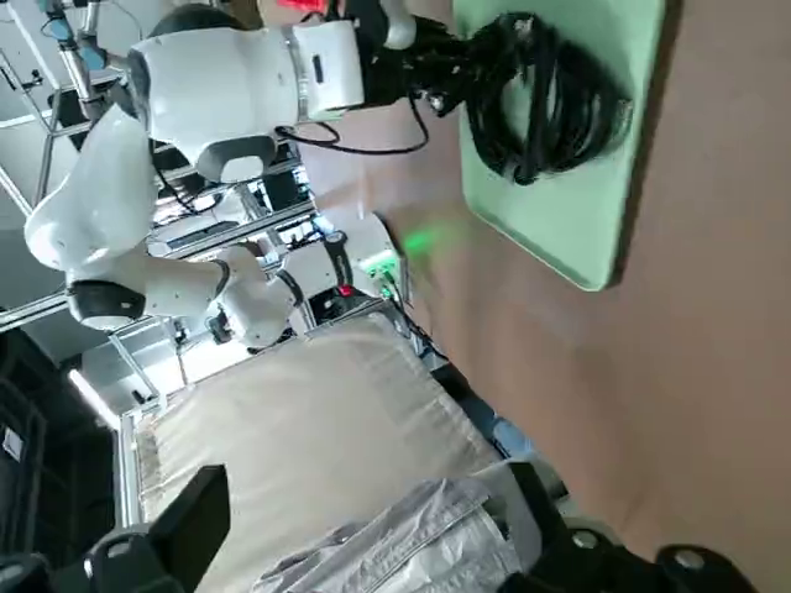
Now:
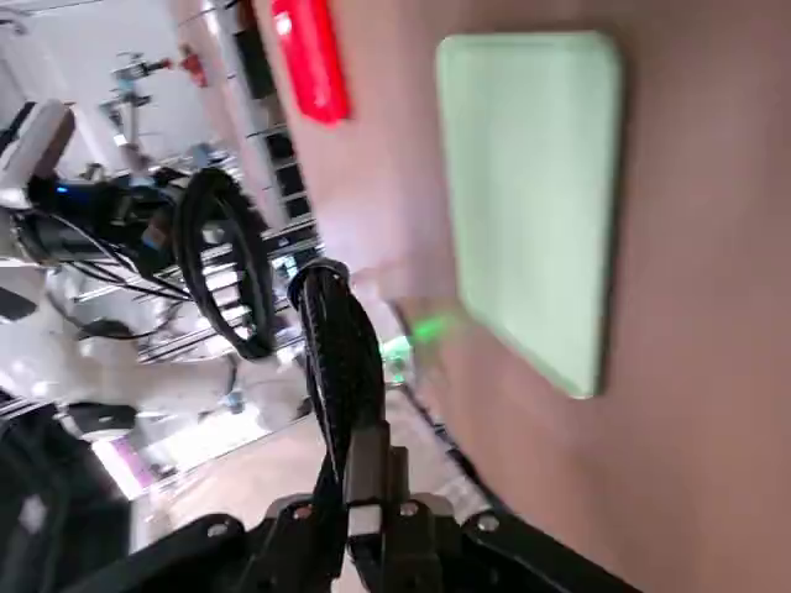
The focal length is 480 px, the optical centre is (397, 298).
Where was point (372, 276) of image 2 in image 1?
[357, 188]
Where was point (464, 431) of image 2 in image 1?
[454, 345]
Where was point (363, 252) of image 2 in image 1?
[349, 162]
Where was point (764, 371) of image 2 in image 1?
out of view
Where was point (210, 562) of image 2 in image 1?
on the gripper
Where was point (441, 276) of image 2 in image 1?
[439, 176]
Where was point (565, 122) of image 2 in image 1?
out of view
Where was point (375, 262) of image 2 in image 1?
[362, 171]
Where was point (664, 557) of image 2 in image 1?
[665, 444]
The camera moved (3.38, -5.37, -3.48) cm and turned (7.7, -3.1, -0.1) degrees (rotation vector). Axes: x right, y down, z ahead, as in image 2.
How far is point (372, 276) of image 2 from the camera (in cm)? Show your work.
Match in image 1: (357, 188)
Lens distortion: small
Without the rotation = (357, 188) rotated by (-7.7, 3.1, 0.1) degrees = (384, 254)
Shift in y = 254 - 276 = -22 px
Pixels from centre = 254 - 298 = -44 px
Depth = (focal length * move down - pixels from centre * move ahead) / shift = (480 * (-5.37) - (-44) * (-3.48)) / (-22) = (-2577.6 - 153.12) / (-22) = -2730.72 / (-22) = 124.1 cm
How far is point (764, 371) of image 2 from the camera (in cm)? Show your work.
Match in image 1: out of view, so can't triangulate
Estimated depth: about 33.7 cm
